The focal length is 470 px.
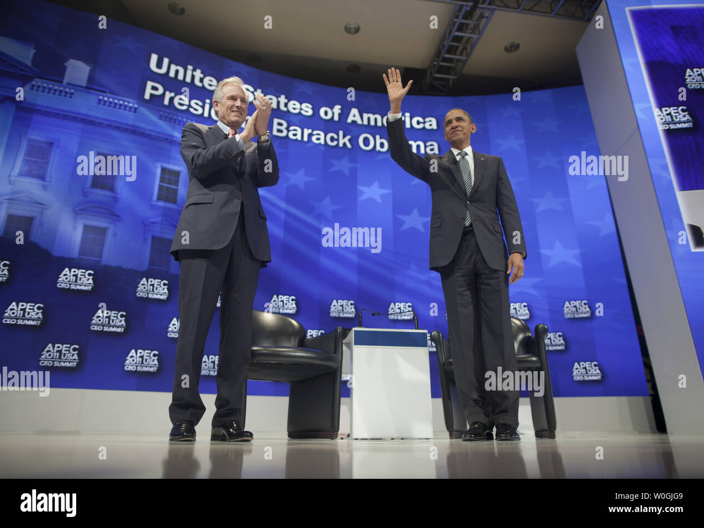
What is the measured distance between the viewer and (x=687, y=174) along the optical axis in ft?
12.5

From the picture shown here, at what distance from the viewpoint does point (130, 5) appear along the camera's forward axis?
17.9 ft

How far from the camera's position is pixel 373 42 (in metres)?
6.02

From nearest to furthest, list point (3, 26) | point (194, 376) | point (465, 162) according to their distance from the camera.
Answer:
point (194, 376), point (465, 162), point (3, 26)

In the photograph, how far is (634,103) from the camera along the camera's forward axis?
161 inches

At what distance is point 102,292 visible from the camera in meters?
4.23

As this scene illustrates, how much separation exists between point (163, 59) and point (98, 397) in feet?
11.5

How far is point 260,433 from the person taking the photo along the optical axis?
4.28 m

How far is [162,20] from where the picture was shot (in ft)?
18.6

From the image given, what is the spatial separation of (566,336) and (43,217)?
531 cm

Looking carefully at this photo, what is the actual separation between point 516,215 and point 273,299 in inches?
117

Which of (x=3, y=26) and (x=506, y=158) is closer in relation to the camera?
(x=3, y=26)

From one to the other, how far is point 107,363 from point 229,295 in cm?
269

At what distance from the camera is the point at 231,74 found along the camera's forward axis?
5449mm

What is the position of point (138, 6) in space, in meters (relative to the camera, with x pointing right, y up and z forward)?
(-2.50, 3.01, 5.48)

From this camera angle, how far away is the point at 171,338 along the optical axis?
4.41 meters

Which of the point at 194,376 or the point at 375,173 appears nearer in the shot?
the point at 194,376

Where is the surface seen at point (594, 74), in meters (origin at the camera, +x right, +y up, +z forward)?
(2.44, 1.90, 4.72)

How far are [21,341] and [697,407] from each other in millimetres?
5401

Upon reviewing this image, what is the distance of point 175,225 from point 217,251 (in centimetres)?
291

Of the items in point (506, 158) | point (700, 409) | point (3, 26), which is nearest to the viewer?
point (700, 409)

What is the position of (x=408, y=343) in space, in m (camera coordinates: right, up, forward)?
(0.37, -0.52, 3.07)

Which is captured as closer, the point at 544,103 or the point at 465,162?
the point at 465,162
